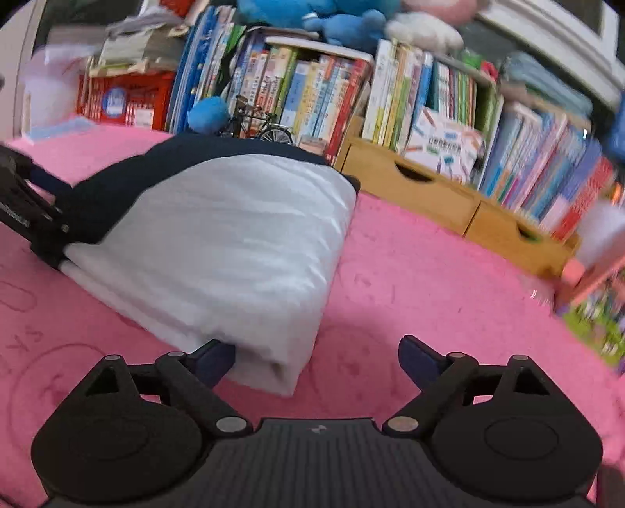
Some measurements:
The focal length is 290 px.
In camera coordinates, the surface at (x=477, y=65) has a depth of 407 mm.
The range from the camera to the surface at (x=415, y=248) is 353 mm.
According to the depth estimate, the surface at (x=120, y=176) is 203 mm from the camera.
